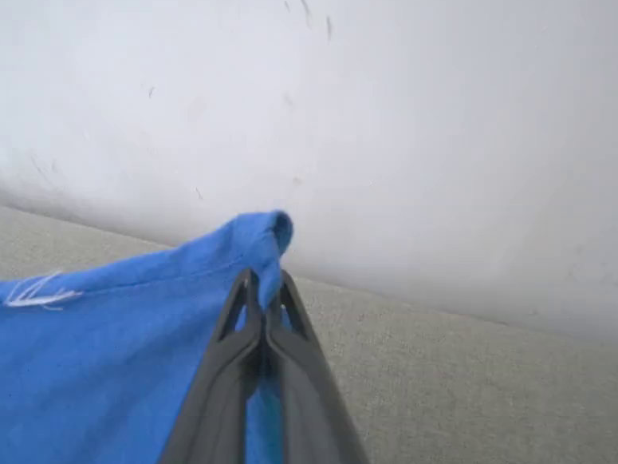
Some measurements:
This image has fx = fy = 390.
What depth does the camera see the point at [202, 13] at?
Answer: Approx. 31.7 cm.
How far from the camera would you say the point at [449, 320] is?
Answer: Approx. 36.5 cm.
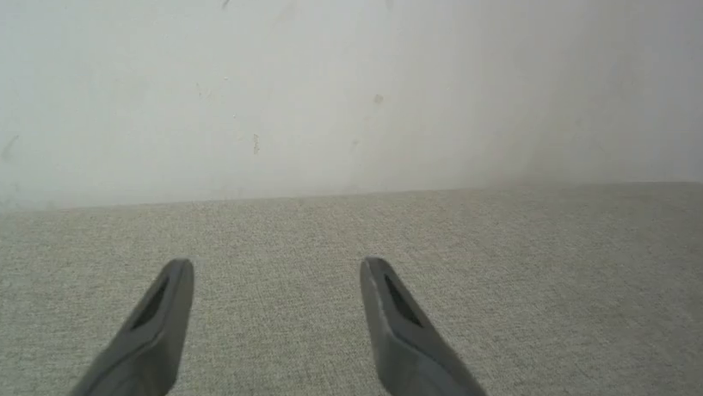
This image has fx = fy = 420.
What depth does the camera see the point at [455, 157] at?
Answer: Approx. 53.0 cm.
How far from the camera would you say the point at [226, 342] is?
Answer: Approx. 17.7 cm.
